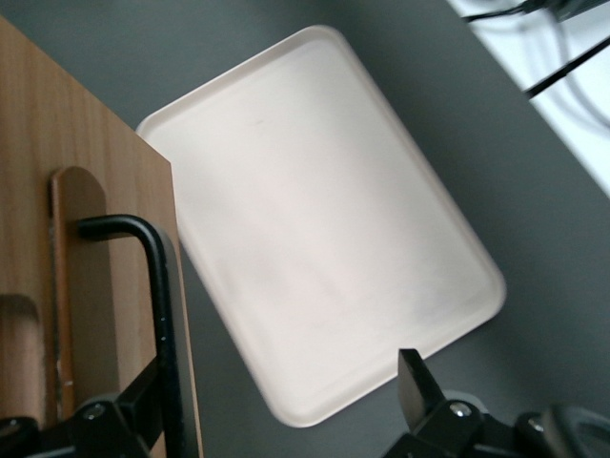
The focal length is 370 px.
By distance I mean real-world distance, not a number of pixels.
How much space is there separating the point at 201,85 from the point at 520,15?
0.408 metres

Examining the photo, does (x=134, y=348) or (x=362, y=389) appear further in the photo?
(x=362, y=389)

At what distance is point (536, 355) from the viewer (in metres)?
0.380

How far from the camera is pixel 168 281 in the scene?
13.0cm

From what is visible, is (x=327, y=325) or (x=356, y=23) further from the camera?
(x=356, y=23)

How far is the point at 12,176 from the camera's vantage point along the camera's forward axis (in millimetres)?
128

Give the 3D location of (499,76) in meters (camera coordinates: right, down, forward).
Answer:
(0.226, -0.181, 0.432)

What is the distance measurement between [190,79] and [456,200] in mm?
344

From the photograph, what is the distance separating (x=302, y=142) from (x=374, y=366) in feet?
0.850

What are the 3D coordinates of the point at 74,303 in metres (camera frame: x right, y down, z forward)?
(-0.087, 0.028, 0.136)

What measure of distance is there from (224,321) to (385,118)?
29.2cm

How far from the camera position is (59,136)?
15.4 cm

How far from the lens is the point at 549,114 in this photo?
1.409 ft

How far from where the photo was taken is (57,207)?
0.456 feet

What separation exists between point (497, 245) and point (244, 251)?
0.277 meters

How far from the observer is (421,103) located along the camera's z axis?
1.406ft

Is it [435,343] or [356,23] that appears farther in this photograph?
[356,23]

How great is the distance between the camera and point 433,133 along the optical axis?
0.422 m

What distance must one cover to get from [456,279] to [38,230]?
371 millimetres

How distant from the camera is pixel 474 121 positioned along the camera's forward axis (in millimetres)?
423

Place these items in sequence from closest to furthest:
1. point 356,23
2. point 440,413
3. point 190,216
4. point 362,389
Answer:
1. point 440,413
2. point 362,389
3. point 190,216
4. point 356,23

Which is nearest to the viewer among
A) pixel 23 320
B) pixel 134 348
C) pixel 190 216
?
pixel 23 320

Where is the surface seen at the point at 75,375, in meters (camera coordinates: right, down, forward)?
(-0.082, 0.051, 0.128)
